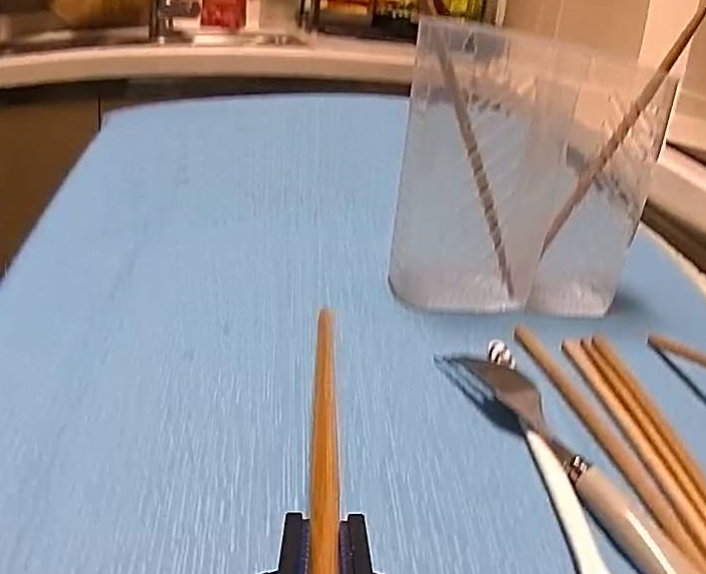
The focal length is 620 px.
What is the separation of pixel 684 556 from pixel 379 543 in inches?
4.36

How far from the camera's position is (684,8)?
1005 mm

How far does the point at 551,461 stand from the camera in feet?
0.749

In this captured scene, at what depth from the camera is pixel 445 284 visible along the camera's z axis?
1.106 ft

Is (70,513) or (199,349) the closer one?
(70,513)

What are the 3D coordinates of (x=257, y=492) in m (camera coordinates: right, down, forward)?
(-0.033, 0.071, 0.205)

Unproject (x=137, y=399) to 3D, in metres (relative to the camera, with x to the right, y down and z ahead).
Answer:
(-0.089, 0.045, 0.242)

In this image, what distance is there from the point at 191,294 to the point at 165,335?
4.2 cm

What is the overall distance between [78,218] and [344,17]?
41.00 inches

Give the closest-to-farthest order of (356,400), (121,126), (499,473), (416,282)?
(499,473), (356,400), (416,282), (121,126)

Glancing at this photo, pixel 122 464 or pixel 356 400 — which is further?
pixel 356 400

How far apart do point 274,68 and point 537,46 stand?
0.698 metres

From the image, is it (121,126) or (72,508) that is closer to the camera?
(72,508)

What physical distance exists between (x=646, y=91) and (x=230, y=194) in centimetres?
30.2

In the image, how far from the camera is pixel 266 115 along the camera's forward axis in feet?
2.245

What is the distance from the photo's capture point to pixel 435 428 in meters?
0.248

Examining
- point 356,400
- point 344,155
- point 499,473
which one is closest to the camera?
point 499,473

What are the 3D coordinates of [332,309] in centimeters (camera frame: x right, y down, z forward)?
(-1.1, 1.2, 32.6)

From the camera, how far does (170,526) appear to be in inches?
7.30

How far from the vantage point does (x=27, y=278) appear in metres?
0.322

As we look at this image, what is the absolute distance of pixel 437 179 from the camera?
1.029ft

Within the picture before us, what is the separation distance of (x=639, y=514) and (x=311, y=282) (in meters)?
0.216

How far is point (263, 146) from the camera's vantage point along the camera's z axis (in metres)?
0.579
